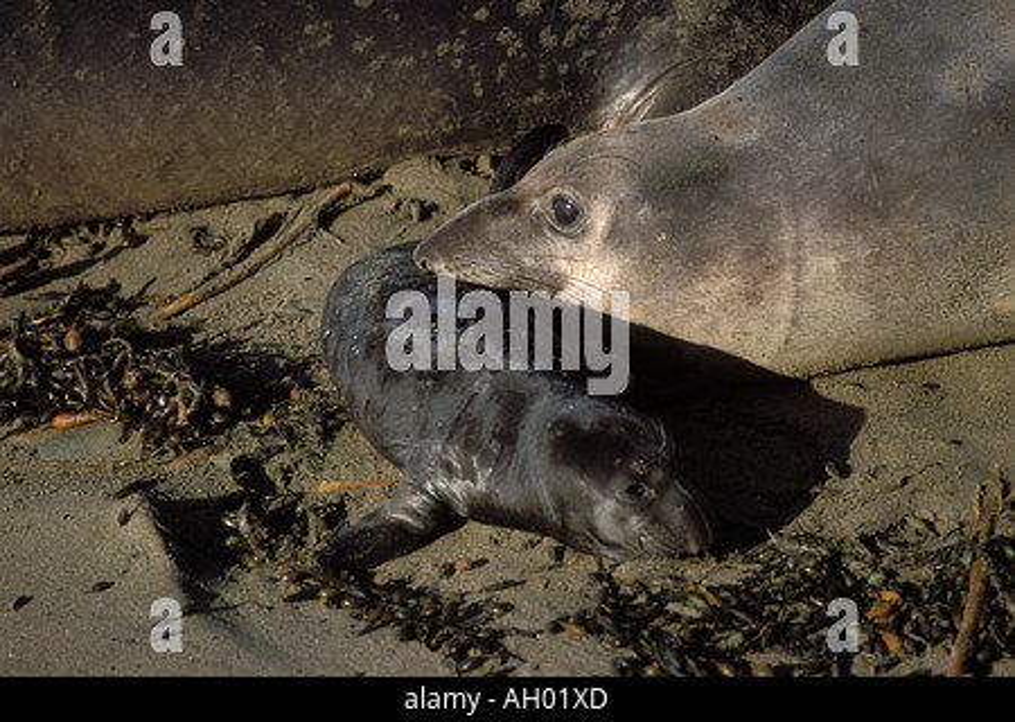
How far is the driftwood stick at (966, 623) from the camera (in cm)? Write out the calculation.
Edges: (984, 556), (955, 676)
Physical size: about 31.0 cm
Apparent size = sqrt((984 - 955)^2 + (676 - 556)^2) = 123 px
Focal length: about 1390 px
Distance = focal length * physical size / apparent size = 1390 * 31.0 / 123 = 350.3 cm
